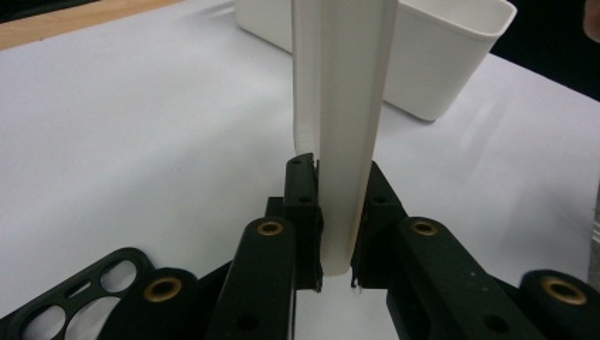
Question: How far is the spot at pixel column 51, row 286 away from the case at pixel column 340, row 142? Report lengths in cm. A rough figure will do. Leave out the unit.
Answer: 19

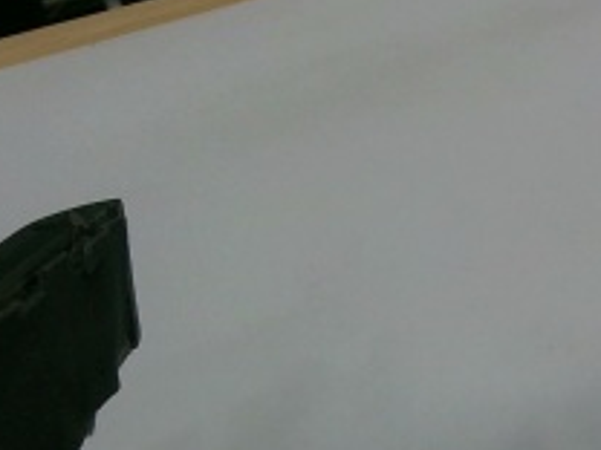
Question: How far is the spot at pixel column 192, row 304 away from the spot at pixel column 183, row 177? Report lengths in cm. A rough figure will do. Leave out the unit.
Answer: 8

